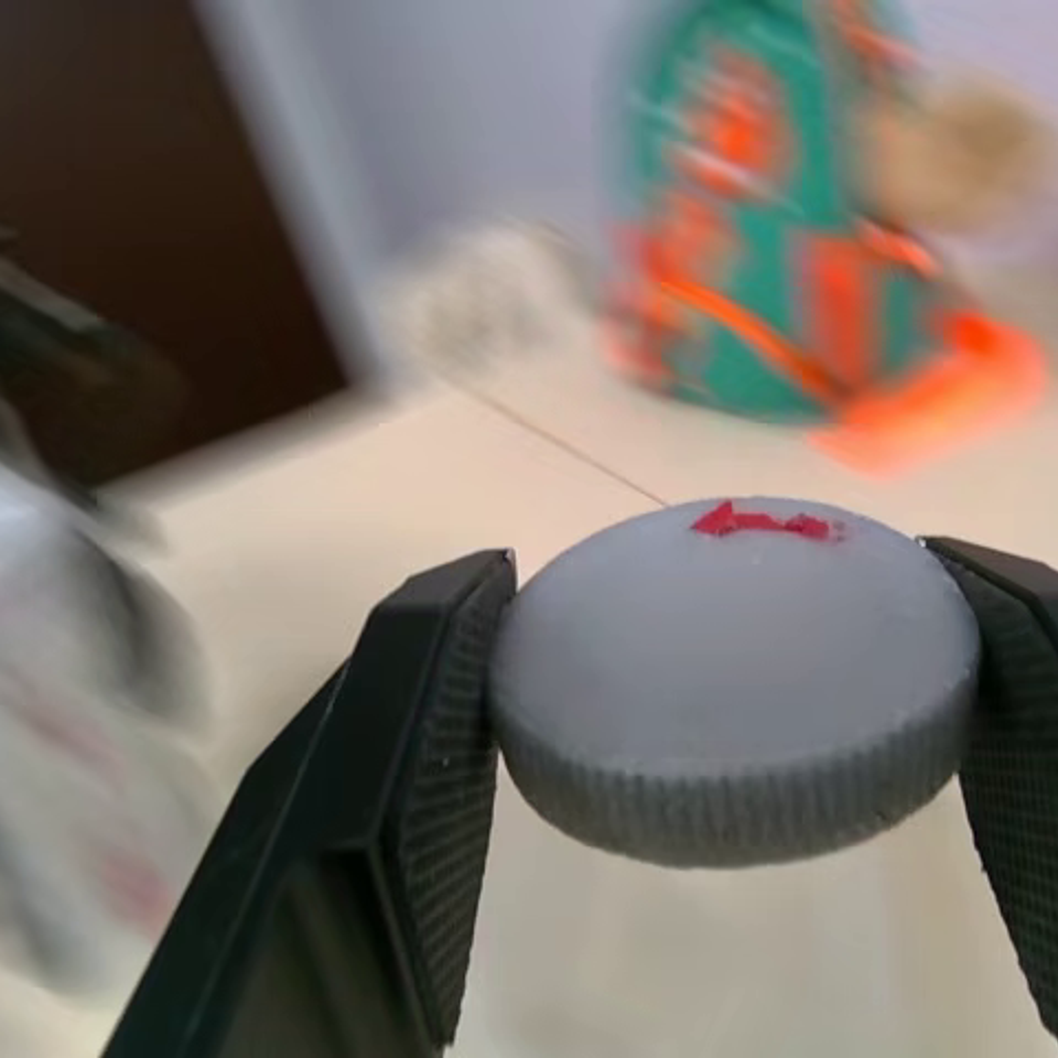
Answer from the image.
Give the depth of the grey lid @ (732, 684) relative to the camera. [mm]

78 millimetres

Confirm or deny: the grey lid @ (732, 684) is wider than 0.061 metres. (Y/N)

N

